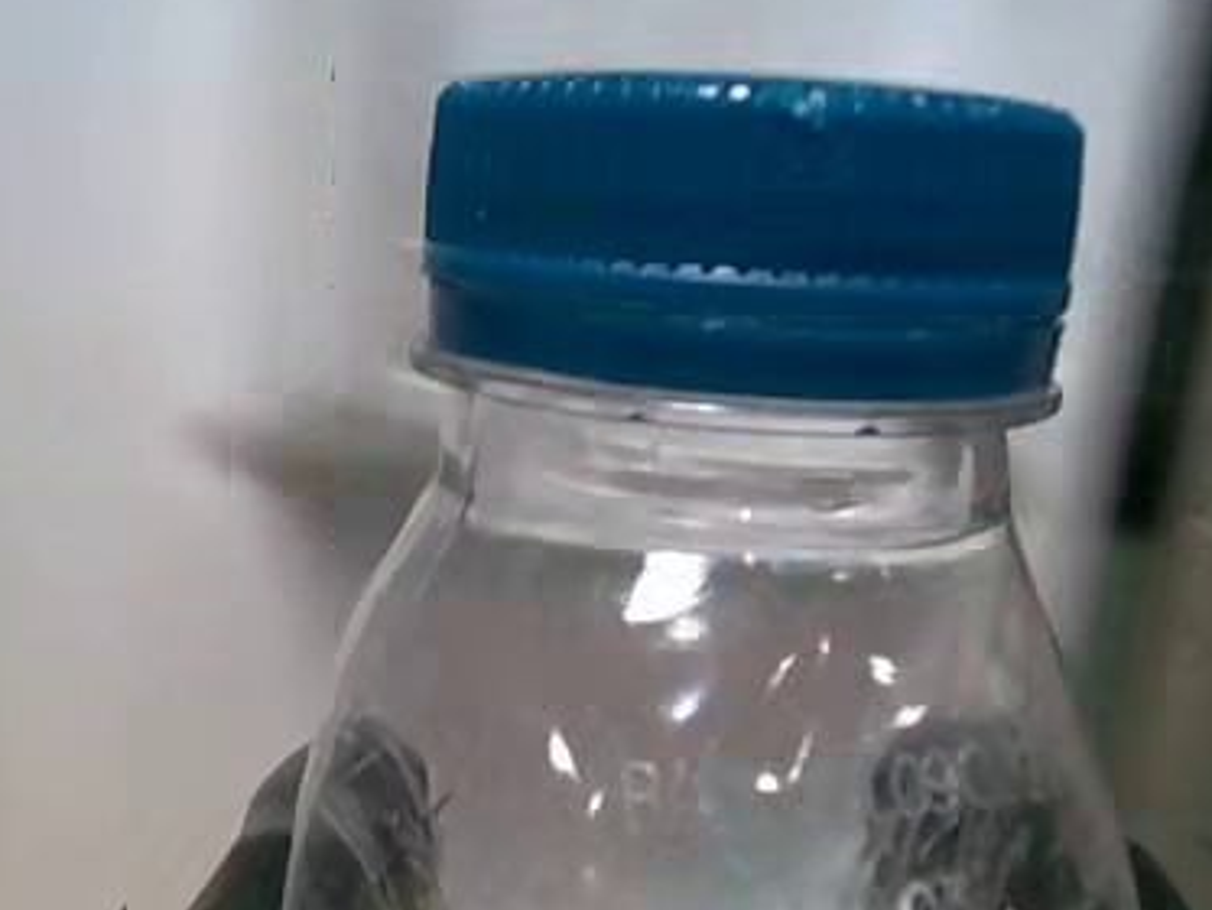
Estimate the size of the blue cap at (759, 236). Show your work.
Actual size ~ 3.1 cm
Endpoints: (427, 214), (1072, 257)
Size in the image = sqrt((1072 - 427)**2 + (257 - 214)**2) = 646 px
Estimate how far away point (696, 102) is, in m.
0.058
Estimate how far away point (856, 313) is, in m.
0.059
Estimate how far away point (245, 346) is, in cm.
23.8
